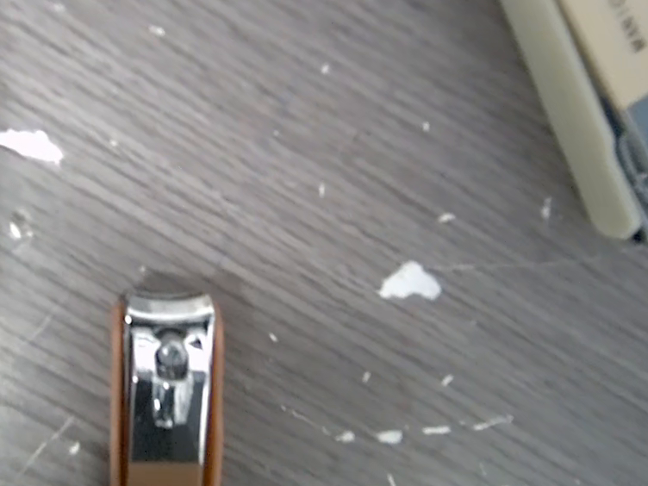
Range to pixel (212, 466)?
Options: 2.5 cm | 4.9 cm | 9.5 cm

9.5 cm

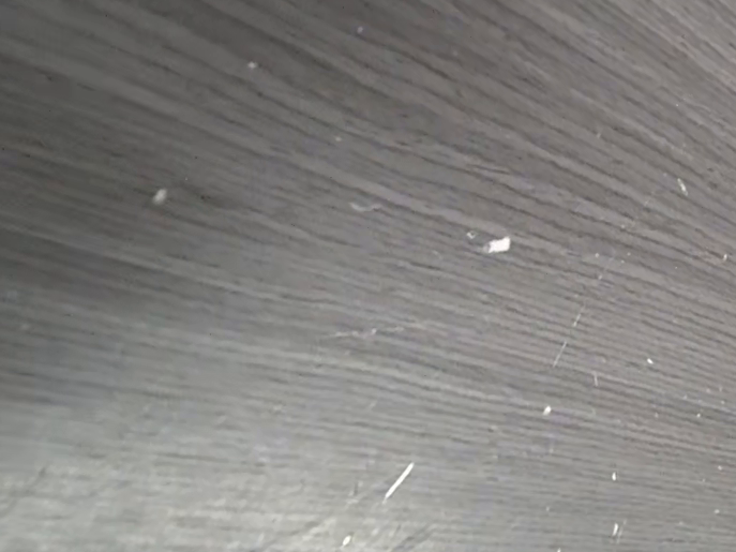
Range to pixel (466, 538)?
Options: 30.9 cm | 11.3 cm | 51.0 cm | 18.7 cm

18.7 cm

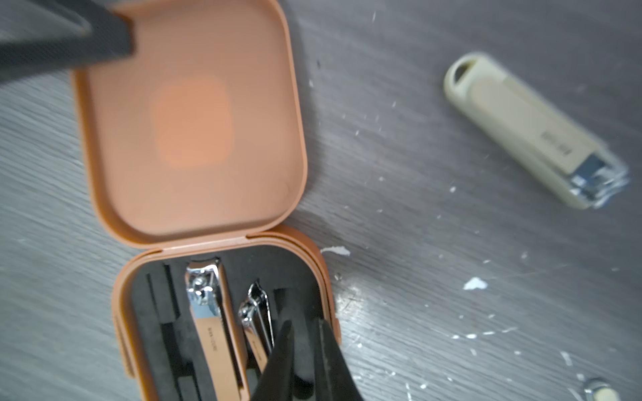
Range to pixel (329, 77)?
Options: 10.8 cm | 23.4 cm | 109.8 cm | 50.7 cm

10.8 cm

